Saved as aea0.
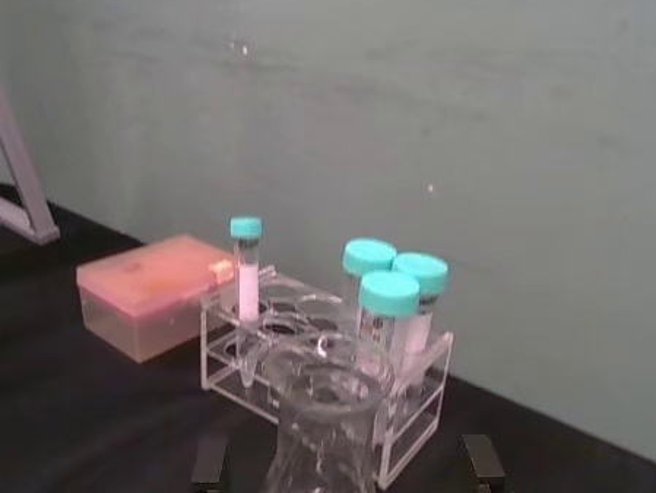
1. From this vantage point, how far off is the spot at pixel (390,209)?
777 mm or so.
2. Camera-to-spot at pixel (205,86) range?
Estimated at 905 mm.
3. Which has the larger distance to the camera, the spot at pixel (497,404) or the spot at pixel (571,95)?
My answer is the spot at pixel (571,95).
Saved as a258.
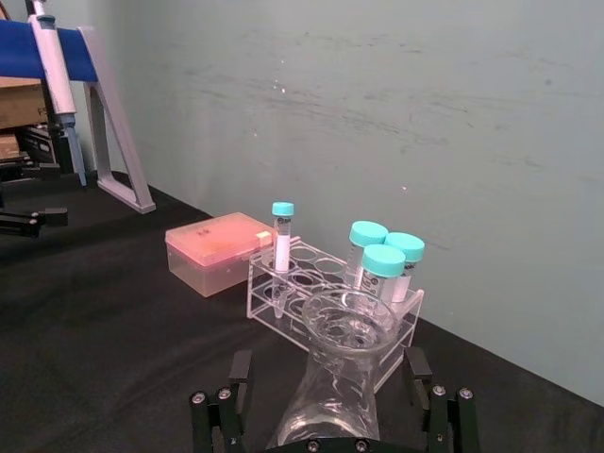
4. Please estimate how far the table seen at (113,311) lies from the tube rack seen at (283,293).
Close to 180 mm.
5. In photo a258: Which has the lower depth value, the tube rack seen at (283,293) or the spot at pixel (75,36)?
The tube rack seen at (283,293), it seems.
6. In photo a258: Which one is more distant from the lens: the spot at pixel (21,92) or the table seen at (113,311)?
The spot at pixel (21,92) is farther.
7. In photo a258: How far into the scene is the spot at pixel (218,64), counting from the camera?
925 mm, roughly.
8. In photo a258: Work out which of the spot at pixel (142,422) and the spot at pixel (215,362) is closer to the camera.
The spot at pixel (142,422).
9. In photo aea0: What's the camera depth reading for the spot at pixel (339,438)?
It's roughly 187 mm from the lens.
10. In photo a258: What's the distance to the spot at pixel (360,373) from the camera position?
Approximately 163 mm.
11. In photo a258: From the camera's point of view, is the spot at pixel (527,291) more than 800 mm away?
no
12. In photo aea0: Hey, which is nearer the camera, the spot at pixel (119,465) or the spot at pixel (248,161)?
The spot at pixel (119,465), I think.
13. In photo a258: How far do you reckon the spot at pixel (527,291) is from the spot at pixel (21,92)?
That's roughly 1898 mm.
